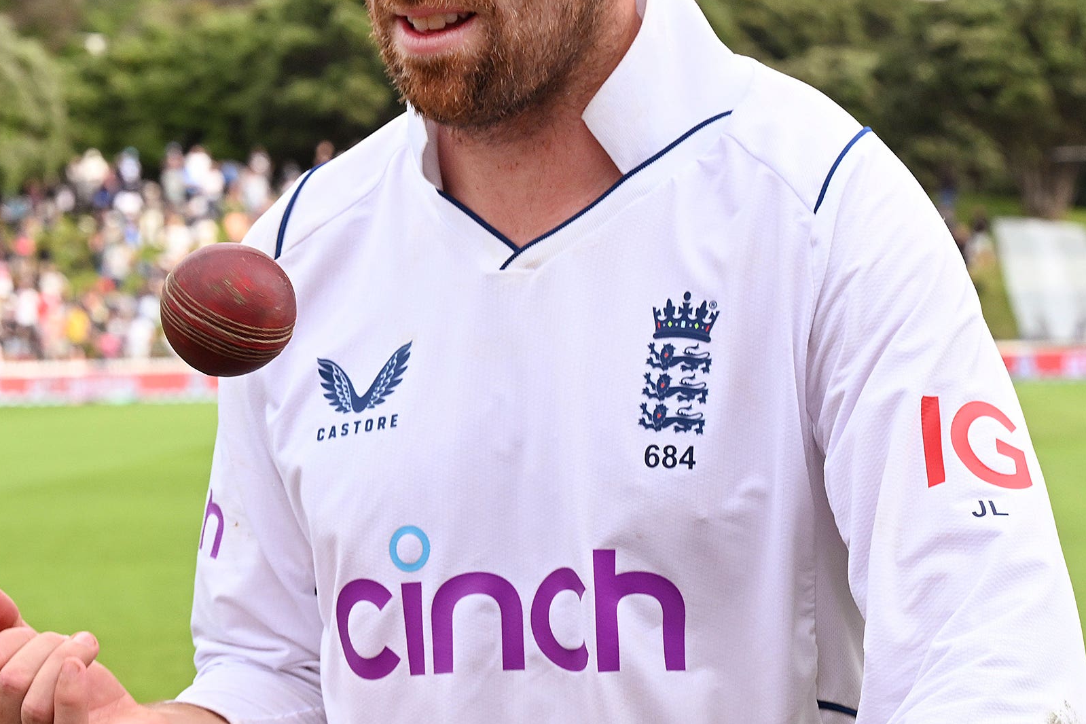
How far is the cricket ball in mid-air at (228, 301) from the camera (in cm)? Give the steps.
Opposite edges: (161, 309), (296, 309)
Actual span: about 13.6 cm
Apparent span = 296 - 161 = 135 px
Focal length: about 2420 px
Depth = focal length * actual span / apparent span = 2420 * 13.6 / 135 = 243.8 cm
